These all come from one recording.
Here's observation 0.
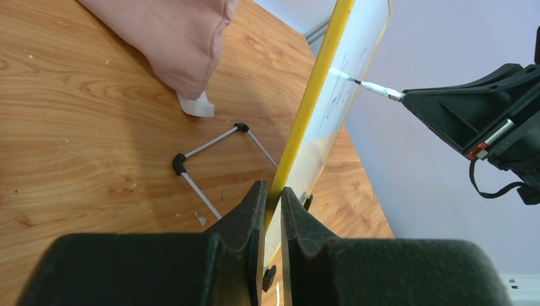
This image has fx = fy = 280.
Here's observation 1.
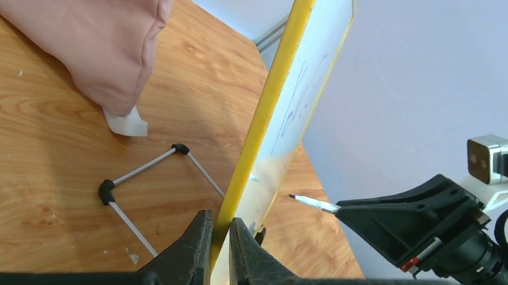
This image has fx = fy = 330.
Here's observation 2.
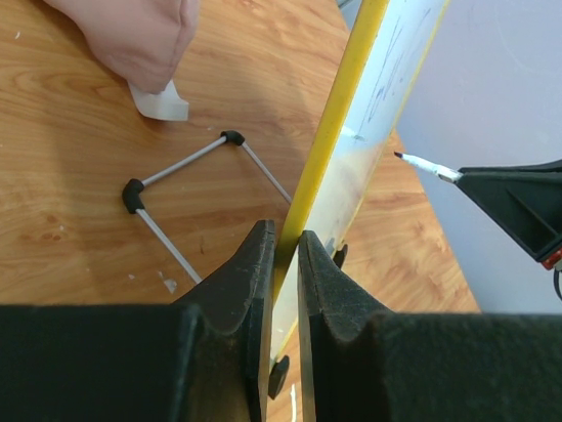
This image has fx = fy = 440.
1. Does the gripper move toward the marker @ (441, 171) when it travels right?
yep
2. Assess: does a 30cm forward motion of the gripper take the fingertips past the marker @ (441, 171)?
yep
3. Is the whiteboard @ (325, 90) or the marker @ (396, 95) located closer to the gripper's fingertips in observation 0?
the whiteboard
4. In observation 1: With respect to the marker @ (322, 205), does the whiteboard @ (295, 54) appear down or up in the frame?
up
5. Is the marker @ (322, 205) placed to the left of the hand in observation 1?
nope
